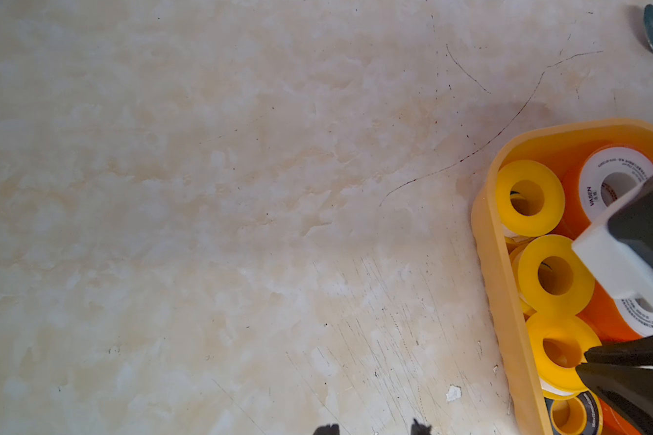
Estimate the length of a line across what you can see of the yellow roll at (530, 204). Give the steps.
Actual size ~ 5.6 cm
Opposite edges: (528, 160), (532, 236)
Size in pixels = sqrt((532 - 528)**2 + (236 - 160)**2) = 76 px
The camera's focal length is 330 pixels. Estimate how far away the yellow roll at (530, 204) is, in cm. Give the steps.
Distance = focal length * actual size / size in pixels = 330 * 5.6 / 76 = 24.3 cm
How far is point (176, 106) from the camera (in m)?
0.289
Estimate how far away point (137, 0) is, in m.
0.305
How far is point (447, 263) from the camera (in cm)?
28.0
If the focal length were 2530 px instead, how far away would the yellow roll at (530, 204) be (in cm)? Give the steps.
Distance = focal length * actual size / size in pixels = 2530 * 5.6 / 76 = 186.4 cm
